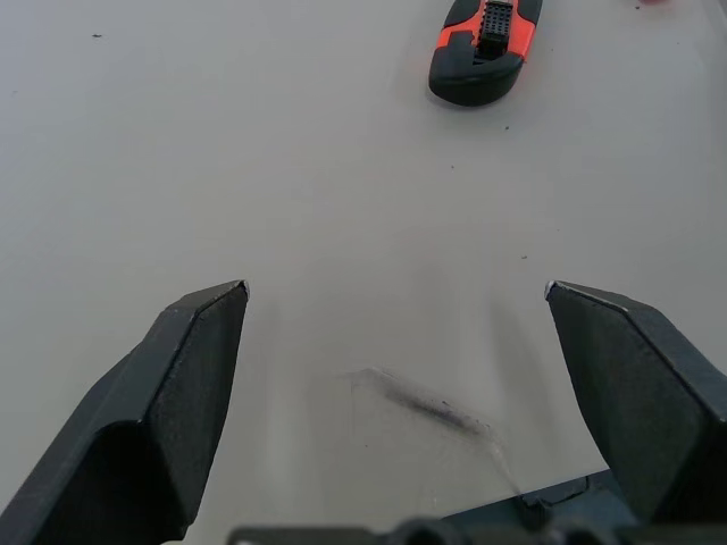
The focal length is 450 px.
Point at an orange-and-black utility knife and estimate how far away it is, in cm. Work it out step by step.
Pixel: (483, 45)
Endpoints: (440, 34), (523, 59)
Span in pixels = sqrt((523 - 440)^2 + (59 - 34)^2) = 87 px
Physical span ≈ 3.6 cm
Distance = focal length * physical span / span in pixels = 450 * 3.6 / 87 = 18.6 cm
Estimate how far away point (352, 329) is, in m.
0.147
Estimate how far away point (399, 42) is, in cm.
20.0
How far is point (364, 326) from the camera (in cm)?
14.8
